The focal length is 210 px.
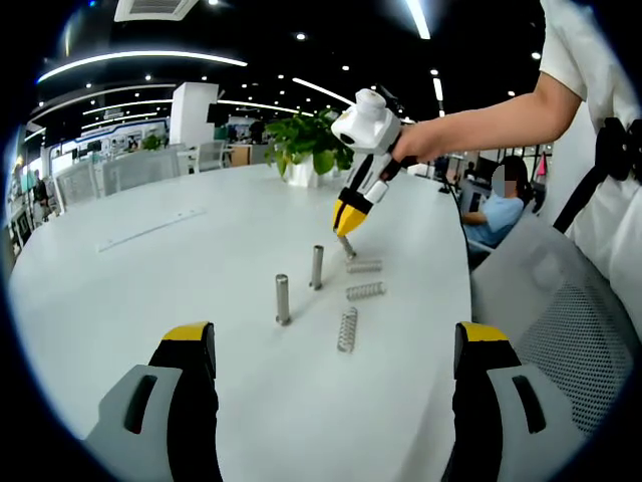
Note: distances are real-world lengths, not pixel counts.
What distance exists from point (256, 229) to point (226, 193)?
0.307m

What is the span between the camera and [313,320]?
21.3 centimetres

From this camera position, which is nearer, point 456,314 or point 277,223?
point 456,314

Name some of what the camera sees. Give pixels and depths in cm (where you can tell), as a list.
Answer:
- mesh chair (562, 301)
- pins (283, 299): 18.9 cm

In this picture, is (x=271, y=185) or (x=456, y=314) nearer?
(x=456, y=314)

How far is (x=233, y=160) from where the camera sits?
429.3 cm

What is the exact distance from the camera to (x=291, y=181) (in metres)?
0.775

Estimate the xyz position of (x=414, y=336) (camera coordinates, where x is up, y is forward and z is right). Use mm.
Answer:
(-111, 200, 93)

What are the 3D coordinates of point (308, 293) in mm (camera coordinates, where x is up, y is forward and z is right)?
(-71, 252, -26)

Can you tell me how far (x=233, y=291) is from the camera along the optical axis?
23.4 centimetres

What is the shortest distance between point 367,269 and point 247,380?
22.5cm

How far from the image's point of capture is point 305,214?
19.79 inches

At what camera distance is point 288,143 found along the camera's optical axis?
683mm

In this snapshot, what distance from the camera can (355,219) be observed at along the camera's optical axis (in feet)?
0.945

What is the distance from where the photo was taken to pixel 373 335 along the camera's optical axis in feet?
0.658

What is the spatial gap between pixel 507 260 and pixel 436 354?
203 millimetres

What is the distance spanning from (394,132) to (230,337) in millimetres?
306

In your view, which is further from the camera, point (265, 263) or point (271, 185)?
point (271, 185)
